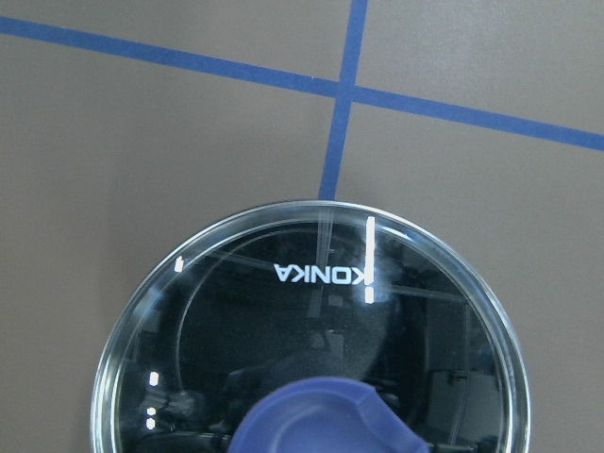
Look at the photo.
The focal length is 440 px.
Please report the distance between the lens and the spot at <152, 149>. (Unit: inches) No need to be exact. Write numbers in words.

Ten inches.

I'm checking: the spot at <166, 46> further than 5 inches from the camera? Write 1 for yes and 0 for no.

1

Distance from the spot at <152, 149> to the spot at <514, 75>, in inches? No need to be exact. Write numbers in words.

Nine inches.

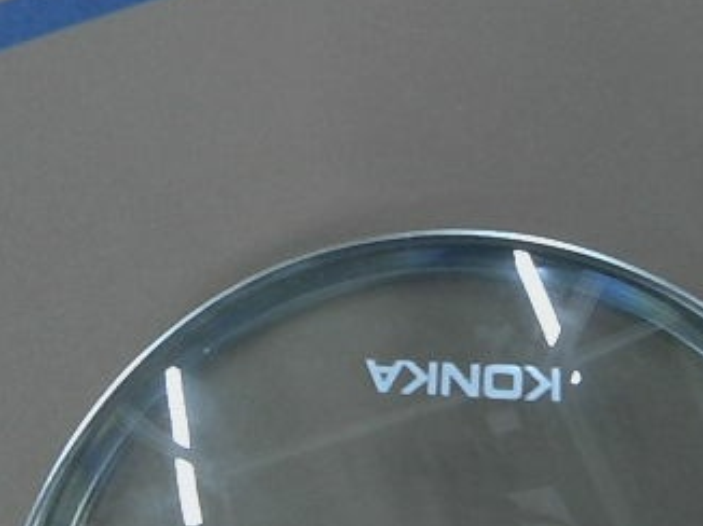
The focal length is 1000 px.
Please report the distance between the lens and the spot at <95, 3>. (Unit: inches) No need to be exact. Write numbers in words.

Eight inches.

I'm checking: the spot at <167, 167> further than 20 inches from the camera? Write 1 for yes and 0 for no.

0

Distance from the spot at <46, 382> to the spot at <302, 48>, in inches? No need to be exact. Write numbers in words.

Three inches.

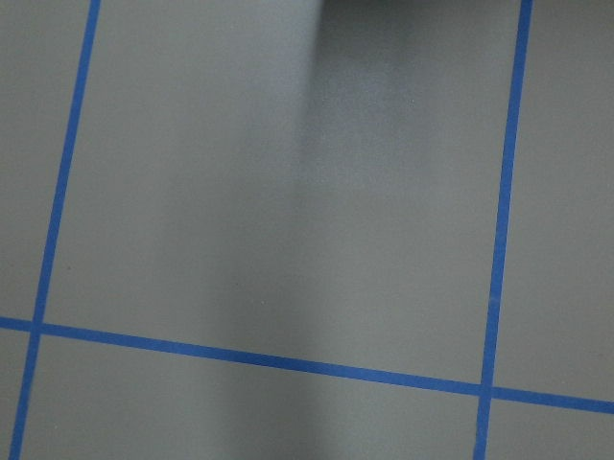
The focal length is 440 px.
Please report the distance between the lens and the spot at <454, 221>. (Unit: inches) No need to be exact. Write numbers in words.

Fifteen inches.

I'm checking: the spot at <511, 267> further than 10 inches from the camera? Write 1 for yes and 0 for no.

1

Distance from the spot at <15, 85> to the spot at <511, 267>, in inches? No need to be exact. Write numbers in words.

Nineteen inches.

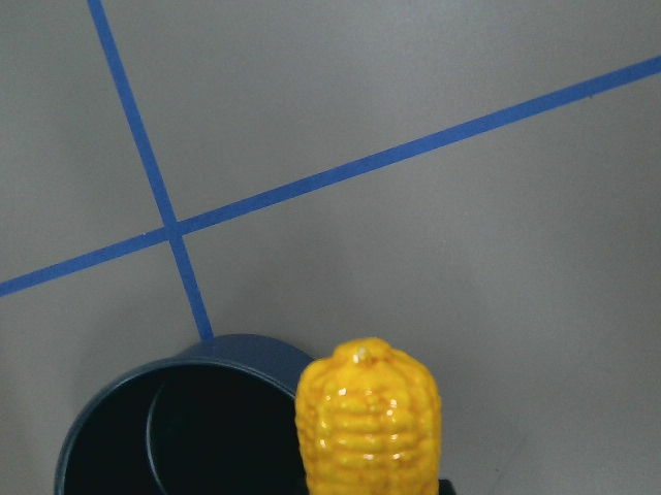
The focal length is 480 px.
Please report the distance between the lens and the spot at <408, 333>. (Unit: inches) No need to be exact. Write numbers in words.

Thirteen inches.

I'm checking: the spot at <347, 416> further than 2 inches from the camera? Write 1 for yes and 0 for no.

1

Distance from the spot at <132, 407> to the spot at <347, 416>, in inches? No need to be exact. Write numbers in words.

Ten inches.

